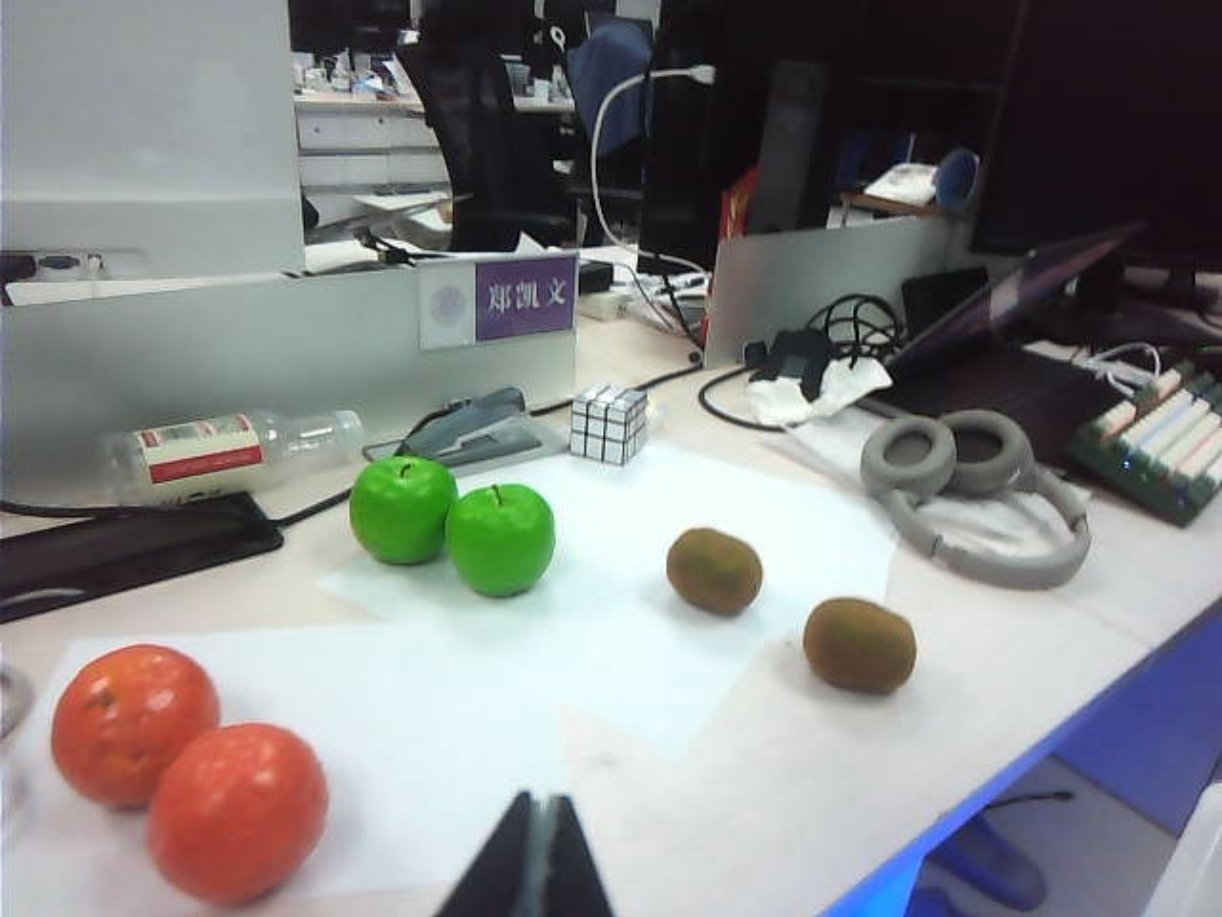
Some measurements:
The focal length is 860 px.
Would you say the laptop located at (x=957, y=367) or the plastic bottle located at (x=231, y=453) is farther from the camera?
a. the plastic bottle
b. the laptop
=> b
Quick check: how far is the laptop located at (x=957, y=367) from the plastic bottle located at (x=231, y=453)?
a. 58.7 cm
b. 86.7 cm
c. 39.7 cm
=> b
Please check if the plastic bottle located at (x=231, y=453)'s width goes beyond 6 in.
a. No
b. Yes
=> a
